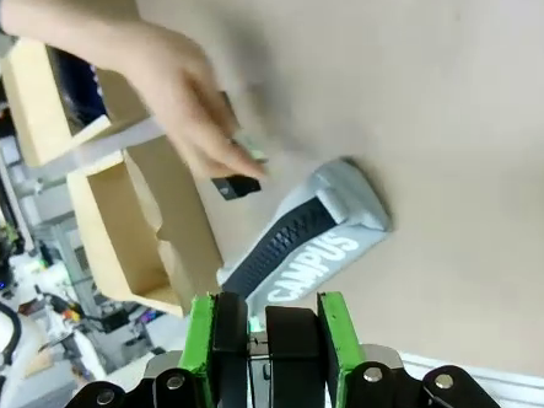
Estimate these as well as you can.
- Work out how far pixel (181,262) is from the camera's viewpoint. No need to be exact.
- 0.58 meters
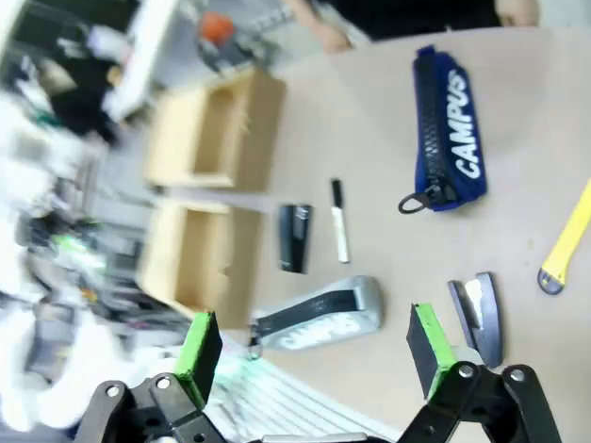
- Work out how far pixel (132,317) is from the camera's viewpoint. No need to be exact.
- 2.27 meters
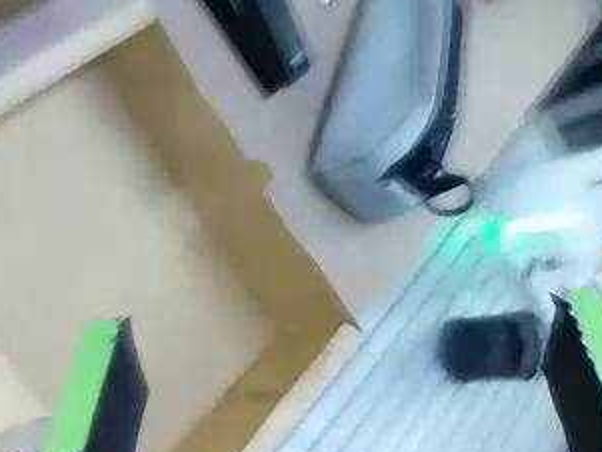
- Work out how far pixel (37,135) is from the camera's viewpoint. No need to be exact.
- 0.42 meters
